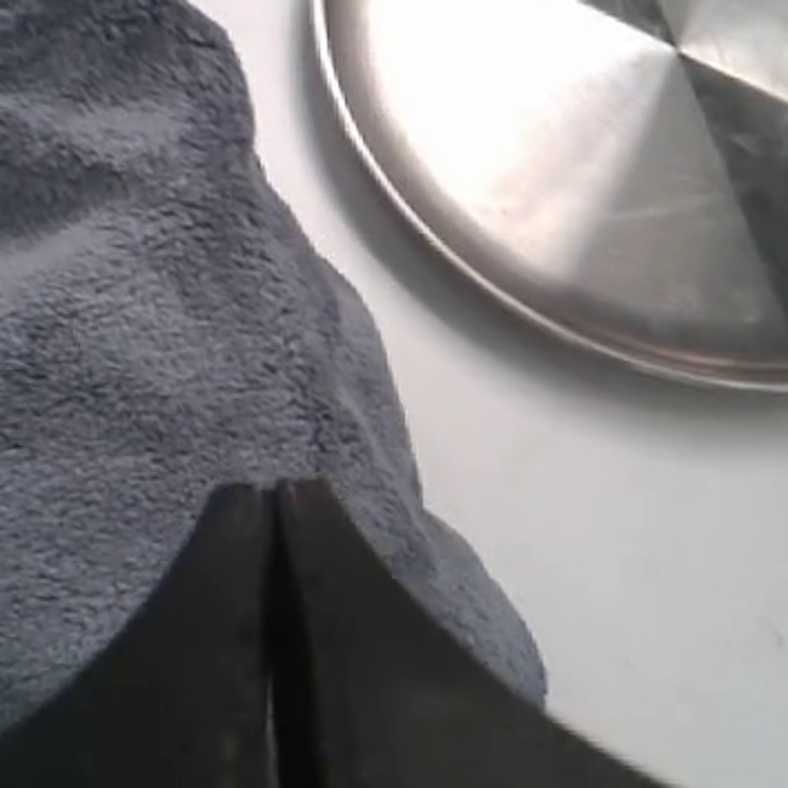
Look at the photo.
Would the gripper still be short of the towel at (3, 321) after advancing 4.8 cm in the direction it points?
[A] Yes
[B] No
[A]
how far left or right do the fingers have to go to be in line with the towel at (3, 321)
[A] 5.0 cm to the right
[B] 5.0 cm to the left
[B]
